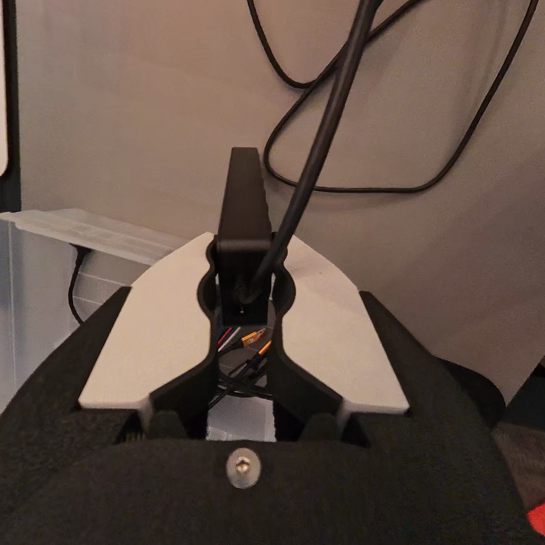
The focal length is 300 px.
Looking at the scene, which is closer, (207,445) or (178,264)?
(207,445)

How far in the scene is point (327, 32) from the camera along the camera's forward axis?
0.784 feet

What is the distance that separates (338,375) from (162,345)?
43 millimetres

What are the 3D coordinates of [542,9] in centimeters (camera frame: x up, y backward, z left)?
(19.5, -23.0, -19.8)

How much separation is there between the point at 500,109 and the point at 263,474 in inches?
12.73

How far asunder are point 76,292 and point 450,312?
414mm

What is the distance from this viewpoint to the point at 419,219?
293mm

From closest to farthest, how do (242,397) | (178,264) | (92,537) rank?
(92,537), (178,264), (242,397)

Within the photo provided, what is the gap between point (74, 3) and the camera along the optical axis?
0.235m

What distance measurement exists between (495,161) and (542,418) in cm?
44.0

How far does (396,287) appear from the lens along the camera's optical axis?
320 mm

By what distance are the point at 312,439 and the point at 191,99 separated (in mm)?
288

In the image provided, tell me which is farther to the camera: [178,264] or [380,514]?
[178,264]

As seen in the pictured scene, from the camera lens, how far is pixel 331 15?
23.5 centimetres

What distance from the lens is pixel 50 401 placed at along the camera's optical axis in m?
0.060

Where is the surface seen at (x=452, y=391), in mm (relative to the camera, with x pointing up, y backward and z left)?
(-26, -71, -39)

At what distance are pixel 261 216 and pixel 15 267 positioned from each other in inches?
10.36

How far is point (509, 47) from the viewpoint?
23.9cm

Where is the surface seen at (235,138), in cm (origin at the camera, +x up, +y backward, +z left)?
(12.6, -27.2, 3.6)

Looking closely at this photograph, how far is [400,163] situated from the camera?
0.275 metres

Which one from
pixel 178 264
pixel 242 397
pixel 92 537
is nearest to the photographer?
pixel 92 537

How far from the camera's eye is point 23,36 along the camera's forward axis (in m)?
0.245
